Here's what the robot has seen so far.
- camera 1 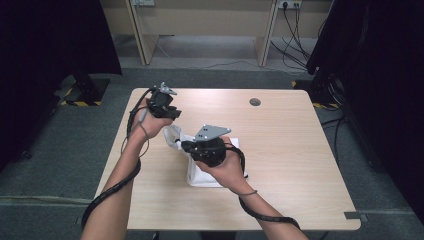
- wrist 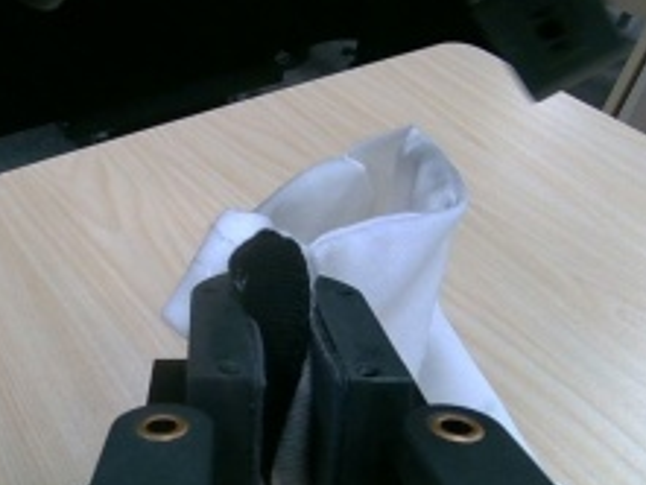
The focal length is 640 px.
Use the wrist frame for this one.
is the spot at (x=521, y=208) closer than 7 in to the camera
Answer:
Nope.
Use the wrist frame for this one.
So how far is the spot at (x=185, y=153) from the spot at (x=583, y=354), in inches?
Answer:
9.8 in.
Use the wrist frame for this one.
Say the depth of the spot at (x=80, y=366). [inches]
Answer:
10.6 in.
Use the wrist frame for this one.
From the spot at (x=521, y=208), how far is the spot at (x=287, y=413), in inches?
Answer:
13.4 in.
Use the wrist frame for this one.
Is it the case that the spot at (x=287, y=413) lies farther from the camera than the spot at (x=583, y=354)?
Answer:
Nope.
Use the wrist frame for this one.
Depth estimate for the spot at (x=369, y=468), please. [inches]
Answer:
3.1 in.
